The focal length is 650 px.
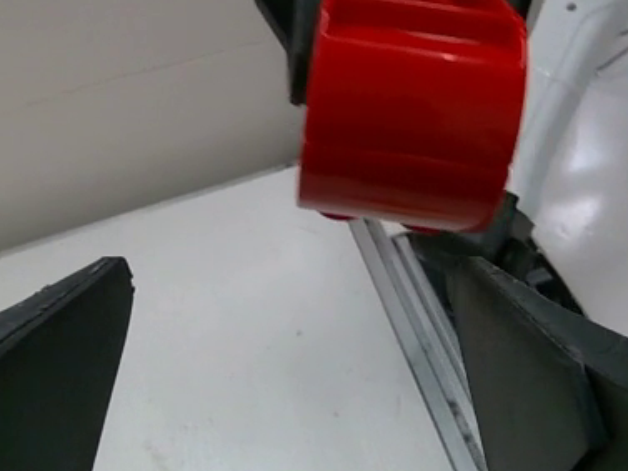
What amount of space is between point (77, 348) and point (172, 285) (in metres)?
0.572

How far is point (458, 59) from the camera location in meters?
0.100

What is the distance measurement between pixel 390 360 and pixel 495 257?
14.9cm

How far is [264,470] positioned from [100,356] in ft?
1.446

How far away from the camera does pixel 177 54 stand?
683mm

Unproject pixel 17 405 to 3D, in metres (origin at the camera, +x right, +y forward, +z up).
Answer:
(-0.044, 0.097, -0.025)

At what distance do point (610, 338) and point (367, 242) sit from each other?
1.919ft

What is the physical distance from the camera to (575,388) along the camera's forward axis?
0.080 m

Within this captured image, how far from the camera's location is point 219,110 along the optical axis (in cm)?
74.8

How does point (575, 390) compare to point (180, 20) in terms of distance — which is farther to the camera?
point (180, 20)

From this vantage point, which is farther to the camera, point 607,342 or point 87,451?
point 87,451

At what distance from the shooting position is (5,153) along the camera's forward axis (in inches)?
28.15

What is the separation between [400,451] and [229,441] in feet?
0.474

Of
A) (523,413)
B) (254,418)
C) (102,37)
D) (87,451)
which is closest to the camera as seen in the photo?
(523,413)

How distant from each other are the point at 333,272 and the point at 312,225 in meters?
0.069

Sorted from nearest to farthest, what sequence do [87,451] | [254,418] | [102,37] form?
[87,451] < [254,418] < [102,37]

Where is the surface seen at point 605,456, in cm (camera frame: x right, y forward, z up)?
(3.2, 7.3, -2.5)

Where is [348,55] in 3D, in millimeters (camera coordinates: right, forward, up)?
(5, 101, 28)

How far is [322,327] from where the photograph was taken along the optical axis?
624 mm

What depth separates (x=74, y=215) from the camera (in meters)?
0.802

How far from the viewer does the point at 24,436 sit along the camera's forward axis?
0.326ft

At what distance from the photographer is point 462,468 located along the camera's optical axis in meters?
0.521
